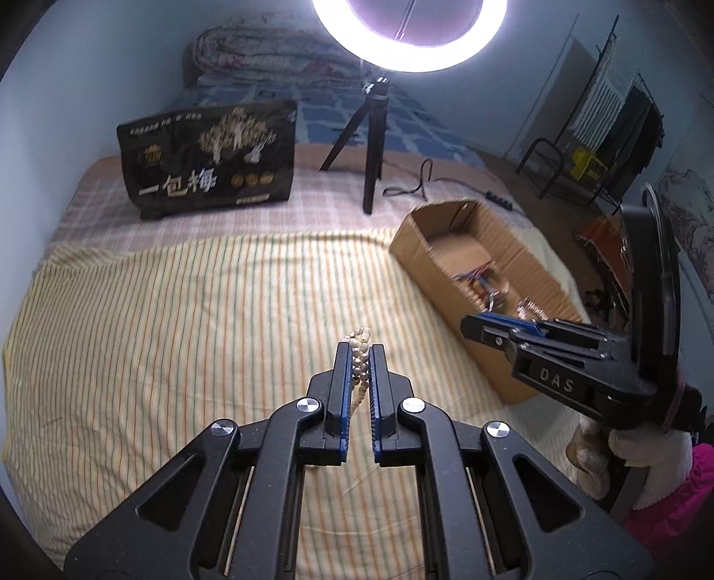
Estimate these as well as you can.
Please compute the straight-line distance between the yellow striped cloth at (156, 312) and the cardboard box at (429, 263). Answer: 11.8 inches
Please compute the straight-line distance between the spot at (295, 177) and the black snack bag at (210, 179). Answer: 6.0 inches
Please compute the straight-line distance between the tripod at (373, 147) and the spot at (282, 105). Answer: 5.7 inches
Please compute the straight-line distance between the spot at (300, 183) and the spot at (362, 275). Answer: 7.9 inches
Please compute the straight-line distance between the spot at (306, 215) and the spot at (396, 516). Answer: 14.7 inches
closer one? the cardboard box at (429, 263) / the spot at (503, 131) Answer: the cardboard box at (429, 263)
